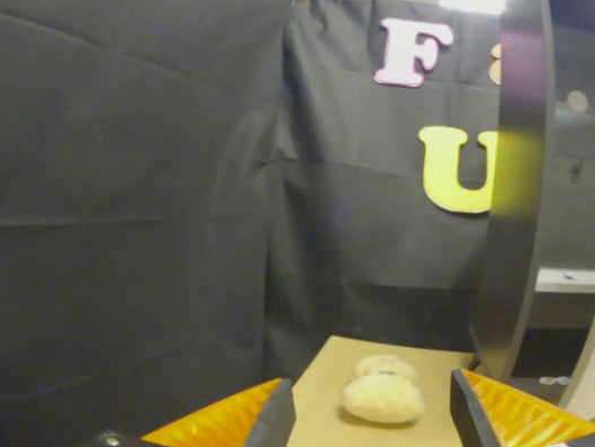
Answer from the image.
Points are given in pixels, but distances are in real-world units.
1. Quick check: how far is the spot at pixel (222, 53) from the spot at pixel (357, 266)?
92.9 cm
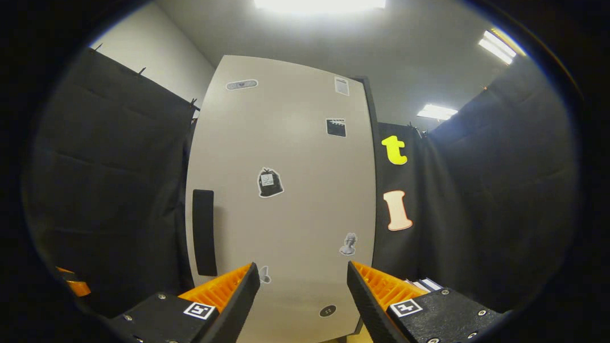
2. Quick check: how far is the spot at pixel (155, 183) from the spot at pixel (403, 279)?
166.3 cm
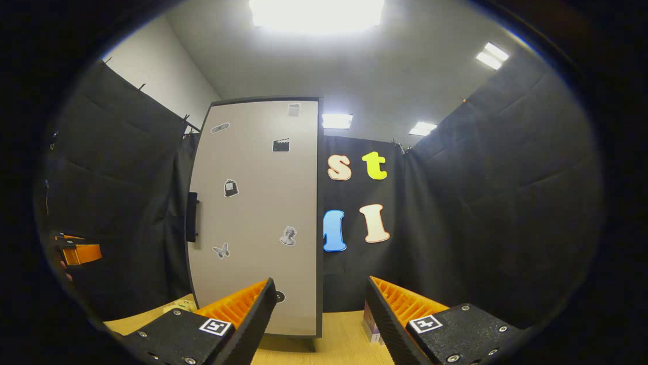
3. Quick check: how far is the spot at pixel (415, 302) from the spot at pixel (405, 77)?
256.1 cm
